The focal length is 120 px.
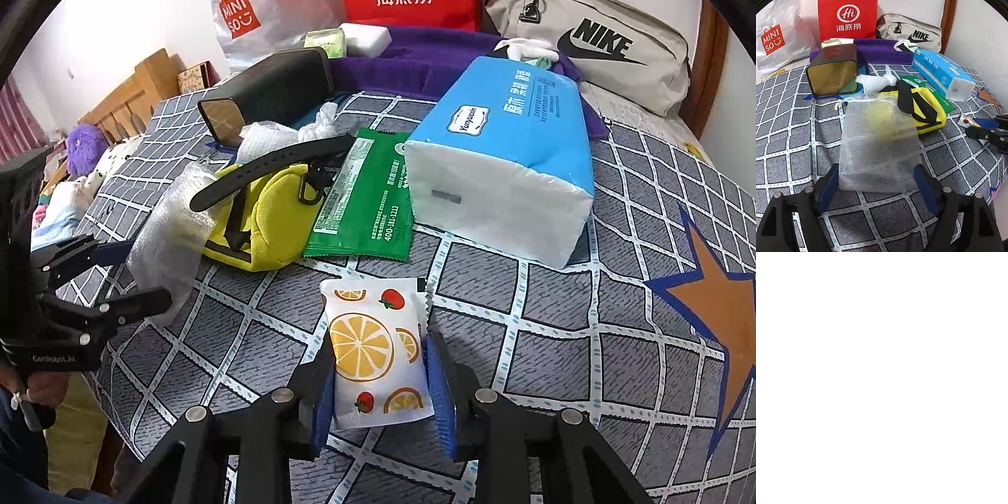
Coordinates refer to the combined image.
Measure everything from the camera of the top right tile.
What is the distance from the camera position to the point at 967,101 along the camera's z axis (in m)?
0.227

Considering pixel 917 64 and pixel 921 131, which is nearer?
pixel 921 131

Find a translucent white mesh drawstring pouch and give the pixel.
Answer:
(878, 143)

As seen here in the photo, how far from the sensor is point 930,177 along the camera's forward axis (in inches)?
3.22

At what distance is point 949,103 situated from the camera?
198 millimetres

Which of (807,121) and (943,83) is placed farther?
(943,83)

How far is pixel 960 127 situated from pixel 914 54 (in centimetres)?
22.3

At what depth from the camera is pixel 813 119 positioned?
139mm

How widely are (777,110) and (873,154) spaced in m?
0.196

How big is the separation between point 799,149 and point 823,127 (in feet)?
0.139

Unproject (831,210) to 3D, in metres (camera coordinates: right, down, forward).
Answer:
(-0.046, 0.077, 0.081)

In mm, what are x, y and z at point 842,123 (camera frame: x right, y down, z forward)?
(-51, -4, 147)

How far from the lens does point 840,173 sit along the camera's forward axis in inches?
3.79

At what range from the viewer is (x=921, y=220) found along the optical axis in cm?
8.1

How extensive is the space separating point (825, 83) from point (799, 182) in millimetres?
148

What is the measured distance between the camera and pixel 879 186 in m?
0.100

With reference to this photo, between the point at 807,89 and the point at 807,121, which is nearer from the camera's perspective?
the point at 807,121

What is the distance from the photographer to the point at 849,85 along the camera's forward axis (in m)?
0.182
